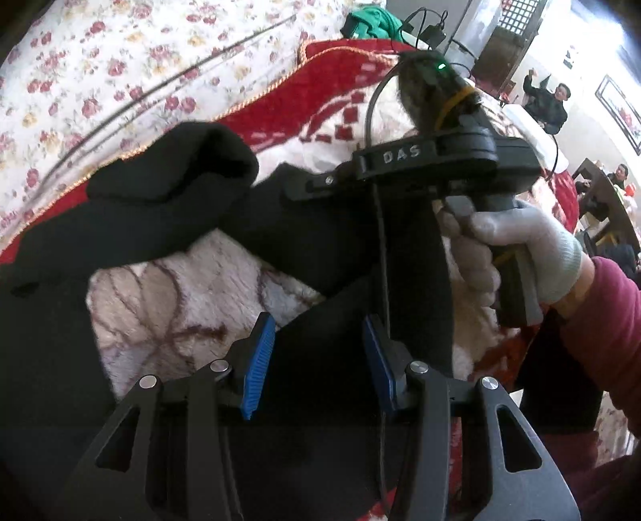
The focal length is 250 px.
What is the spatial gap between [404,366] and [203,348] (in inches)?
3.89

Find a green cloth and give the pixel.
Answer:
[371, 21]

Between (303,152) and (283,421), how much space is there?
10.22 inches

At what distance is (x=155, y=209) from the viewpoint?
5.61 inches

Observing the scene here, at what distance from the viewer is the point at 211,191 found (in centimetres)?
15.3

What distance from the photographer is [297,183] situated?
0.17 meters

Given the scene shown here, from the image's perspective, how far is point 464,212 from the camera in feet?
0.44

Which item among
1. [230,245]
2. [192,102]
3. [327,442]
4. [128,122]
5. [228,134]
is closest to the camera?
[327,442]

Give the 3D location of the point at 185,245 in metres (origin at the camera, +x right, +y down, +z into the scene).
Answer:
(-0.087, -0.011, 0.147)

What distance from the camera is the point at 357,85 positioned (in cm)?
27.7

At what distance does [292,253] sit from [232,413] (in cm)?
11.1

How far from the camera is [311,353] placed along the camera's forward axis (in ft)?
0.41

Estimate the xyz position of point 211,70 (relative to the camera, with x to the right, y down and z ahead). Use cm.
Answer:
(-14.8, -26.8, 24.4)

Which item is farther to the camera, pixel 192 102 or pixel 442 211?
pixel 192 102

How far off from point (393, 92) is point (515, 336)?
323 mm

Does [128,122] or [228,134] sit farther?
[128,122]

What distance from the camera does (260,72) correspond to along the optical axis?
0.966 ft

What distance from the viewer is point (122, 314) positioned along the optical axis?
113 mm
